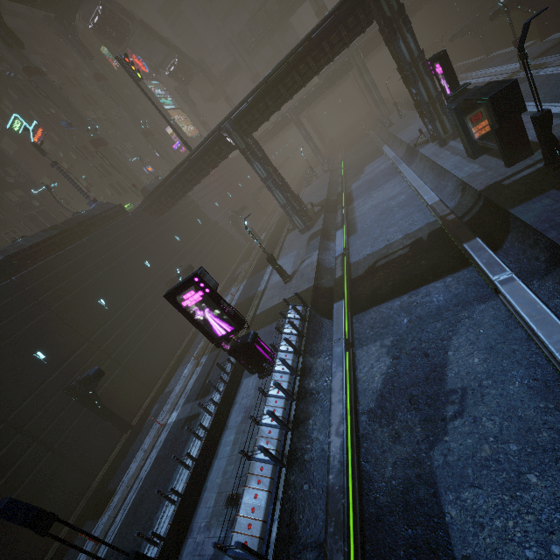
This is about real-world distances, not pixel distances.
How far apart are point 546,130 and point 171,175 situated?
87.8 ft

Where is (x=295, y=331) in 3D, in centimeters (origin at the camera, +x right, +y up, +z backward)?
(78, -262, -1434)

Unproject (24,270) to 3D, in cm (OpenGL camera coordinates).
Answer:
(-1718, 62, -1886)

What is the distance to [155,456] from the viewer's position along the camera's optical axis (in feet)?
47.5

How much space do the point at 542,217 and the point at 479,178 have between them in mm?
5806

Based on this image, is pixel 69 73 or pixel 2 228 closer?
pixel 2 228

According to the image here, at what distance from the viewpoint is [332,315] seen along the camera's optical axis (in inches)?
577

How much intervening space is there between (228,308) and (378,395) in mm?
6797

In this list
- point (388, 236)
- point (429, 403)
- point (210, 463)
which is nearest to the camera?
point (429, 403)

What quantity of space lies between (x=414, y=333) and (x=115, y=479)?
56.6 ft

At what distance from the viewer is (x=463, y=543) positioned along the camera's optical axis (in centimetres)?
615

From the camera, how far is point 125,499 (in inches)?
524

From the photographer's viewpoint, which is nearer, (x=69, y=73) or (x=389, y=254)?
(x=389, y=254)

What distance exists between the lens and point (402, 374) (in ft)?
33.7

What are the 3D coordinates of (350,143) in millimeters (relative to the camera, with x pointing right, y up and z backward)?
(16210, 31514, -64438)

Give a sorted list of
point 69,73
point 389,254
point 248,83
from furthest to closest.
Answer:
point 248,83
point 69,73
point 389,254

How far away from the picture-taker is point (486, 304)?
33.8ft

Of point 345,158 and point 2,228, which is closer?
point 2,228

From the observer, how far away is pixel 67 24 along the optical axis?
37.4 m

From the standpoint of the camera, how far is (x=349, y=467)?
870 centimetres

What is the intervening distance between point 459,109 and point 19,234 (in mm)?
40451

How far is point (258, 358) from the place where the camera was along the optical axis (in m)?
12.9

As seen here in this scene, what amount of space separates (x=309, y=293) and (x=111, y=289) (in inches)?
651
